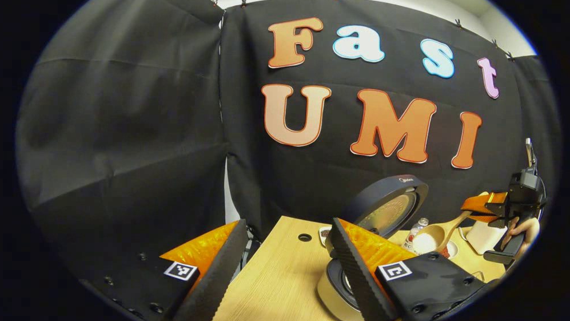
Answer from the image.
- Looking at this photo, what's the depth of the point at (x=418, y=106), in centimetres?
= 60.5
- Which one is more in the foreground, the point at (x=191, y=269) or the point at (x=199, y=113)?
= point at (x=191, y=269)
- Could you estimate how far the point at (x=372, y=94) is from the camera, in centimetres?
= 65.9
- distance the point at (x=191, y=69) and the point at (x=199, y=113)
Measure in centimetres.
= 24.4
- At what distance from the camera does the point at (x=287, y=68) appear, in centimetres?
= 76.6
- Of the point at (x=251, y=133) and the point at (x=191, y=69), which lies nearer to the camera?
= point at (x=191, y=69)
